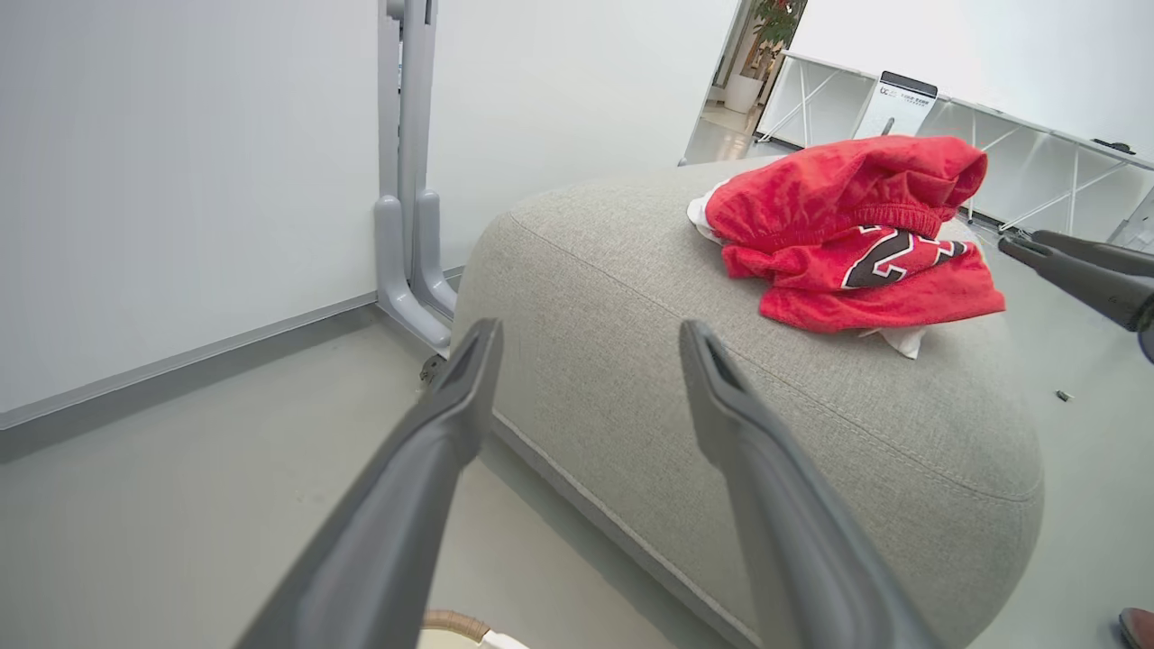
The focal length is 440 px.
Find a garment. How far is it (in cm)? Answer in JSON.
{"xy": [827, 219], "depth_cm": 33.5}
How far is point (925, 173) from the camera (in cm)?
31.5
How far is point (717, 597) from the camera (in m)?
0.371
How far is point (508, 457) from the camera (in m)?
0.582
